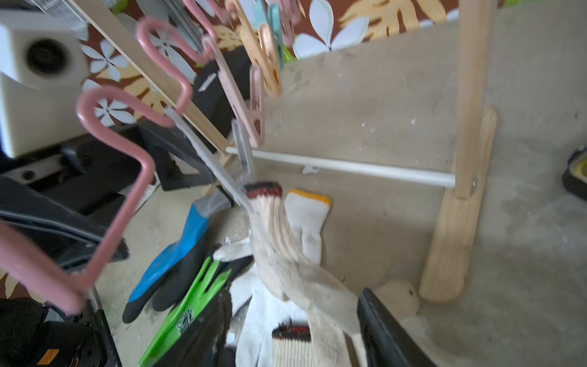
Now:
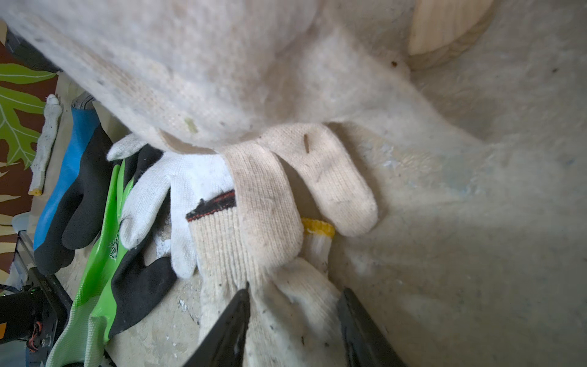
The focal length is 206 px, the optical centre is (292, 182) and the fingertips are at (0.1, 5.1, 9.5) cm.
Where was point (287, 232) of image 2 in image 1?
out of view
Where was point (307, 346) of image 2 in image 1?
out of view
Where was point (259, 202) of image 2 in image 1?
[328, 352]
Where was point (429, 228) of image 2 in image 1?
out of view
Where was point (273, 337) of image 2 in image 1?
out of view
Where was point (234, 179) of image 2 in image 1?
[310, 325]
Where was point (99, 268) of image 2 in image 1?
[165, 334]
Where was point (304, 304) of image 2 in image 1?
out of view
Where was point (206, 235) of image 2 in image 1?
[283, 354]
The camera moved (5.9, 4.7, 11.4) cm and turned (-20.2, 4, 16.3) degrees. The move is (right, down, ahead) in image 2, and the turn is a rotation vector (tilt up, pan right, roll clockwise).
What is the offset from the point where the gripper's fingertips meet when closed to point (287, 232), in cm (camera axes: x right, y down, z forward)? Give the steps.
In image 1: out of view, so can't triangulate
Depth by eye ≈ 10.1 cm
Right of the camera ≈ -0.2 cm
Down from the camera ≈ 2.3 cm
Offset = (right, down, depth) - fingertips = (-0.2, 2.3, 10.1) - (0.1, 5.1, 9.5) = (-0.3, -2.8, 0.6) cm
Would the fingertips close on that exact spot? no
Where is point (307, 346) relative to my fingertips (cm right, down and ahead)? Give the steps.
In image 1: out of view, so can't triangulate
Depth by eye ≈ 9.4 cm
Right of the camera ≈ 0.7 cm
Down from the camera ≈ 7.0 cm
Offset = (right, down, depth) - fingertips = (0.7, 7.0, 9.4) - (0.1, 5.1, 9.5) = (0.6, 1.9, -0.1) cm
Would the fingertips close on that exact spot? maybe
